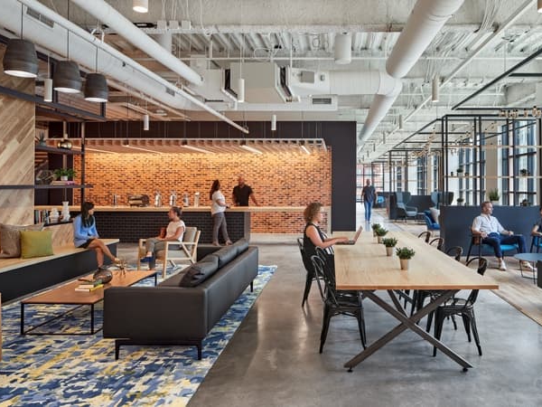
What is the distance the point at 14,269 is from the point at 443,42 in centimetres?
786

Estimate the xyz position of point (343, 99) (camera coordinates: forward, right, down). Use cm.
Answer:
(1258, 197, -279)

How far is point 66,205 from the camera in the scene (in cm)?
858

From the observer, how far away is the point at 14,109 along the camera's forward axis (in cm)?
707

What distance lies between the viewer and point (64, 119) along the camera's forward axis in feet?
28.4

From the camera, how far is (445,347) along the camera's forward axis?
3.86 metres

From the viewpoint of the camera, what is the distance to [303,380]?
143 inches

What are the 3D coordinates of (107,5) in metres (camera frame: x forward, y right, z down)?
(4.31, -1.50, -1.81)

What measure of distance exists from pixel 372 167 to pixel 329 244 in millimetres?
32110

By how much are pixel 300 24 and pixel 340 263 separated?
317cm

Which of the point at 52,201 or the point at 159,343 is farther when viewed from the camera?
the point at 52,201

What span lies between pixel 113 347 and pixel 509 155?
559 inches

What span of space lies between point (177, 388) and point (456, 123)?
17.9 metres

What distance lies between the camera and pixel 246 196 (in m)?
12.7

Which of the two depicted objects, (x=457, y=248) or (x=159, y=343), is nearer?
(x=159, y=343)

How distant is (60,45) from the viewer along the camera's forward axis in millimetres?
5771

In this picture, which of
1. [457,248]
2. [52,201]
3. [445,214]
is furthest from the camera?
[52,201]

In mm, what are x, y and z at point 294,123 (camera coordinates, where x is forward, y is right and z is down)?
(13976, 693, -2394)

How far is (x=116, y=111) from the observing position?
13.5 metres

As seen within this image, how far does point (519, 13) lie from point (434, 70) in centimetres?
457

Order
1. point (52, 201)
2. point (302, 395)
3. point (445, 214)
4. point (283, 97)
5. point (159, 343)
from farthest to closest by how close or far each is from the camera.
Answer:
point (52, 201) → point (445, 214) → point (283, 97) → point (159, 343) → point (302, 395)

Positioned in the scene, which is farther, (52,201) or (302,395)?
(52,201)

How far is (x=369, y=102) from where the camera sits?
41.7ft
